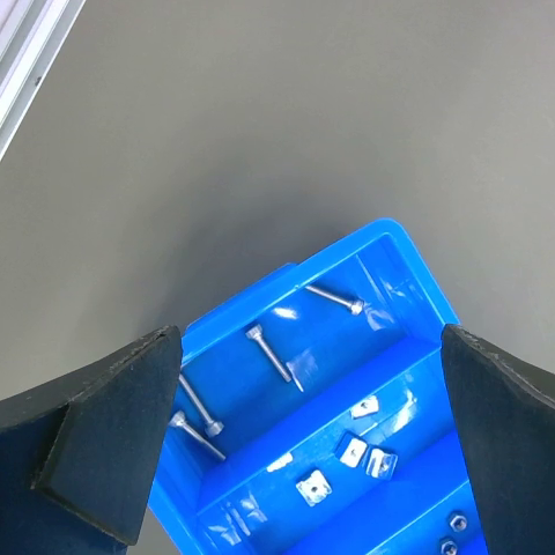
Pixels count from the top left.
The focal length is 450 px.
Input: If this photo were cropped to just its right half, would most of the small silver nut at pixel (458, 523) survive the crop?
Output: yes
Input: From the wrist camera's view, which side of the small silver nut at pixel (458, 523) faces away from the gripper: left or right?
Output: right
